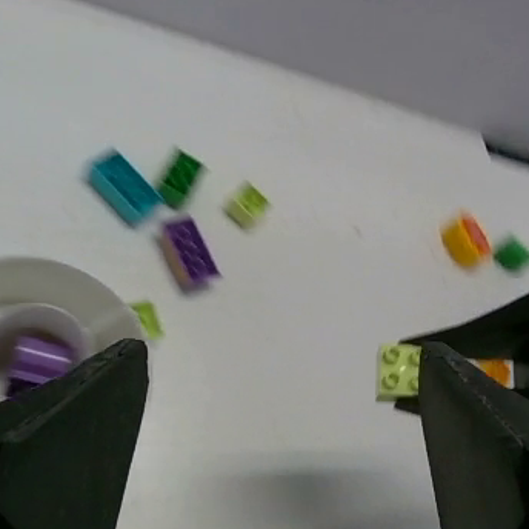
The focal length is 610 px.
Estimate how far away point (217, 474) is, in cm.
48.8
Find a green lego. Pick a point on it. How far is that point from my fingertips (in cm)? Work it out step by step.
Where the fingertips would meet: pixel (280, 352), depth ≈ 14.9 cm
Green lego: pixel (397, 379), depth ≈ 36.1 cm
Forward = object depth - fingertip depth = 36.1 - 14.9 = 21.2 cm
Right of the fingertips ≈ 6.2 cm
Down from the fingertips ≈ 4.0 cm
Straight-line distance = sqrt(forward^2 + right^2 + down^2) = sqrt(21.2^2 + 6.2^2 + 4.0^2) = 22.4 cm
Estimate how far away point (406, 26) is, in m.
0.705
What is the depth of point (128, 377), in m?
0.136
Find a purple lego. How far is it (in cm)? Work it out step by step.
Location: (192, 263)
Edge pixels: (171, 221), (202, 284)
Span in the image = sqrt((202 - 171)^2 + (284 - 221)^2) = 70 px
Real span ≈ 6.5 cm
Distance from the camera = focal length * real span / span in the image = 610 * 6.5 / 70 = 56.6 cm
